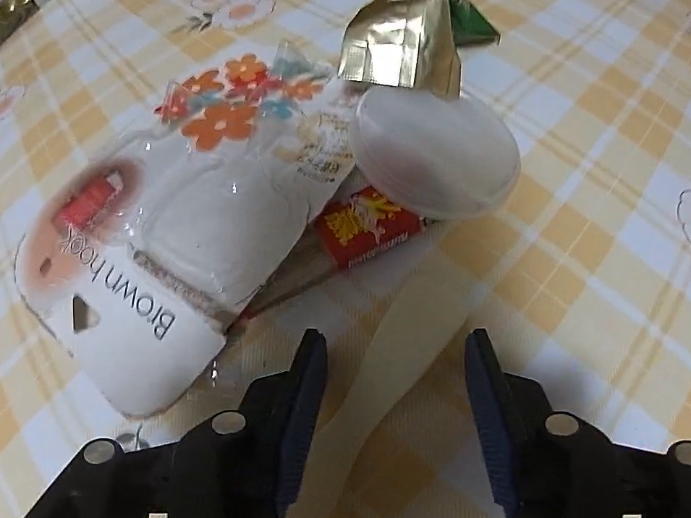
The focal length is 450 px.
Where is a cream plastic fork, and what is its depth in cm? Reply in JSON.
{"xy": [396, 367], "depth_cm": 12.9}
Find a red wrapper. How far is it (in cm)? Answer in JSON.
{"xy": [371, 226], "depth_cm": 14.3}
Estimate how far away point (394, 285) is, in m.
0.144
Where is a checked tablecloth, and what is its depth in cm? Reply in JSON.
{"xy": [613, 150], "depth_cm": 17.9}
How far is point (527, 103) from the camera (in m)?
0.192
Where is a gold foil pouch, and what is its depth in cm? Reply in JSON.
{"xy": [404, 45], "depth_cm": 15.8}
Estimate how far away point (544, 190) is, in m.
0.166
